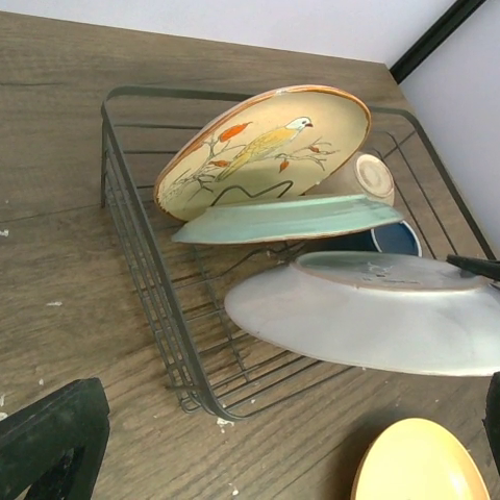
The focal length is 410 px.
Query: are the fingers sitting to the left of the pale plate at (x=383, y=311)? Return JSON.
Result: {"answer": true}
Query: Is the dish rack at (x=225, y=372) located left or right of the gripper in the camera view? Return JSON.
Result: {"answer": "left"}
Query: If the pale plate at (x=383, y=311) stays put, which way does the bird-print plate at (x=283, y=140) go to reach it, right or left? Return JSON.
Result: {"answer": "right"}
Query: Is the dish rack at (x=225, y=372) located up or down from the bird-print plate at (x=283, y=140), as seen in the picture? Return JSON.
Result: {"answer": "down"}
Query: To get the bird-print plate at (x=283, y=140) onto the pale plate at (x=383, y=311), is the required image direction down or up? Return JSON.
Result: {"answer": "down"}
